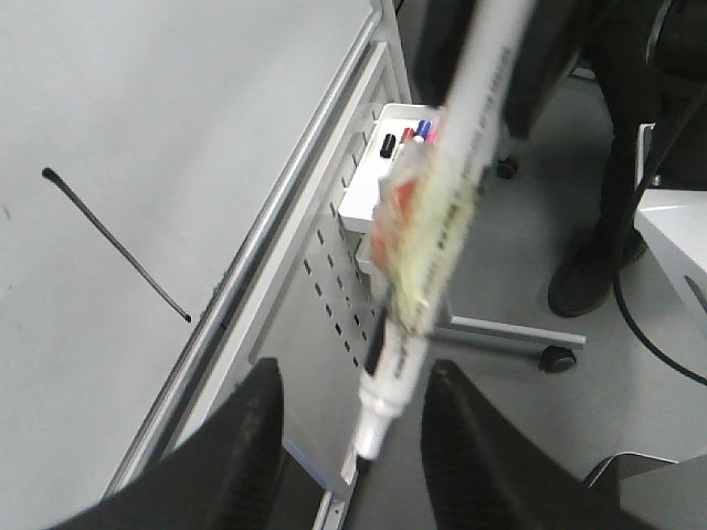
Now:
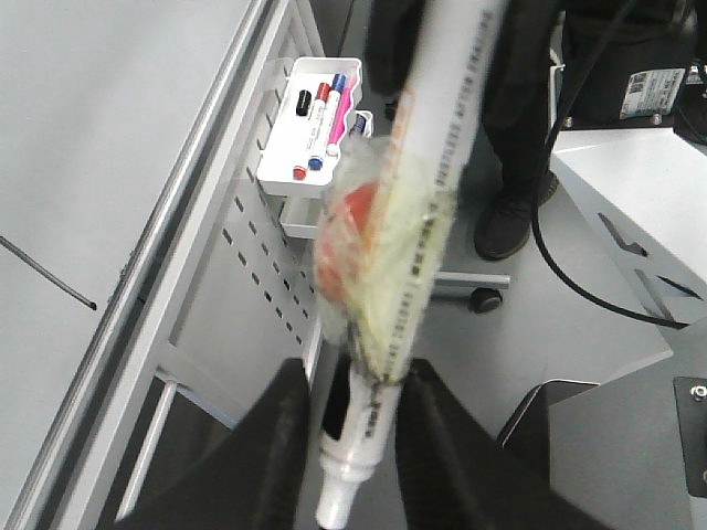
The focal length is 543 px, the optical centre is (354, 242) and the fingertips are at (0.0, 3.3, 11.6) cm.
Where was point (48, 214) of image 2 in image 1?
[159, 227]
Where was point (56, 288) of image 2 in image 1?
[158, 296]
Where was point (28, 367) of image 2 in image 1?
[128, 367]
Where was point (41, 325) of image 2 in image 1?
[143, 329]
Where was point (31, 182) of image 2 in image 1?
[148, 197]
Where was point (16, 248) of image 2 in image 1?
[128, 254]
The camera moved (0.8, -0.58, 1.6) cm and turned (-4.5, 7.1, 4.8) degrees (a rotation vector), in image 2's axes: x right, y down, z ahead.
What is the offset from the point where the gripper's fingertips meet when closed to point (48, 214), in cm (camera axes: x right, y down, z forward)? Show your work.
Same point in image 1: (159, 227)
Lens distortion: small
With the camera's turn undone = (159, 227) rotated by (4.5, -7.1, -4.8) degrees = (76, 202)
Parallax in x = 76 − 48 = 28 px
Pixels from centre = 76 − 354 = -278 px
Depth = (focal length × move right − pixels from centre × move ahead) / parallax = (543 × 0.8 − (-278) × 1.6) / 28 = (434.4 − (-444.8)) / 28 = 879.2 / 28 = 31.4 cm
Right of the camera ≈ -17.5 cm
Down from the camera ≈ -1.6 cm
Offset = (right, down, depth) − fingertips = (-17.5, -1.6, 31.4) − (0.0, 3.3, 11.6) = (-17.5, -4.9, 19.8) cm
If I closed now, would that point be between the fingertips? no
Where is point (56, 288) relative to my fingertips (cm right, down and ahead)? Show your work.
Same point in image 1: (158, 296)
Lens distortion: small
With the camera's turn undone = (158, 296) rotated by (4.5, -7.1, -4.8) degrees = (83, 275)
Parallax in x = 83 − 56 = 27 px
Pixels from centre = 83 − 354 = -271 px
Depth = (focal length × move right − pixels from centre × move ahead) / parallax = (543 × 0.8 − (-271) × 1.6) / 27 = (434.4 − (-433.6)) / 27 = 868 / 27 = 32.1 cm
Right of the camera ≈ -17.4 cm
Down from the camera ≈ 2.7 cm
Offset = (right, down, depth) − fingertips = (-17.4, 2.7, 32.1) − (0.0, 3.3, 11.6) = (-17.4, -0.6, 20.5) cm
If I closed now, would that point be between the fingertips? no
